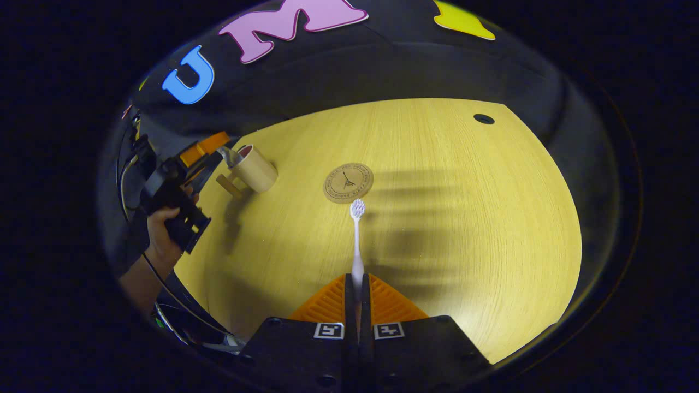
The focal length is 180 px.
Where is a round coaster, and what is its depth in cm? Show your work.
Pixel: (348, 183)
Opposite edges: (325, 194), (371, 170)
Apparent size = √((371 - 325)² + (194 - 170)²) = 52 px
Real size ≈ 9.4 cm
Depth = focal length × real size / apparent size = 180 × 9.4 / 52 = 32.5 cm
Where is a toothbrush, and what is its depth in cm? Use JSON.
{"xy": [357, 205], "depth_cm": 19.7}
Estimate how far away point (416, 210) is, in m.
0.241
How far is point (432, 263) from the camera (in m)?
0.191
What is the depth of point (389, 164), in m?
0.310
